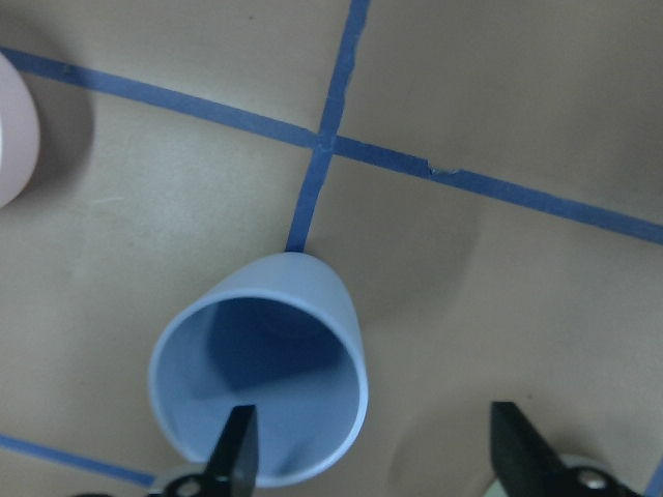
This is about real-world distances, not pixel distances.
distance from the spot at <170, 191> to the spot at <536, 442>? No need to be exact. Answer: 22 cm
what depth is the spot at <251, 385> at
No need to be exact. Answer: 23 cm
How far away from the viewer does the spot at <244, 234> sit? No need to be exact. Answer: 27 cm
how much further is the spot at <190, 359> than the spot at <536, 442> from the cam
No need to be exact. Answer: 8 cm
